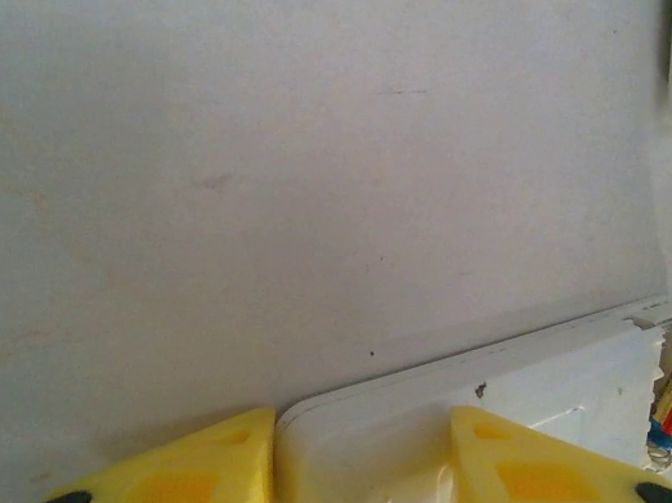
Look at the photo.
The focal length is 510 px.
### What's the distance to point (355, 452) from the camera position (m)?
0.085 m.

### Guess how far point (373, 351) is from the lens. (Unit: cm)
10.1 cm.

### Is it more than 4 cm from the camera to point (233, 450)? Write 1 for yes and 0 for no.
1

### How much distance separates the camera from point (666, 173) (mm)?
131 mm.

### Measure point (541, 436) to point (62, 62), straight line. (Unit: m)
0.086 m.

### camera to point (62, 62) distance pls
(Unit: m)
0.066 m.

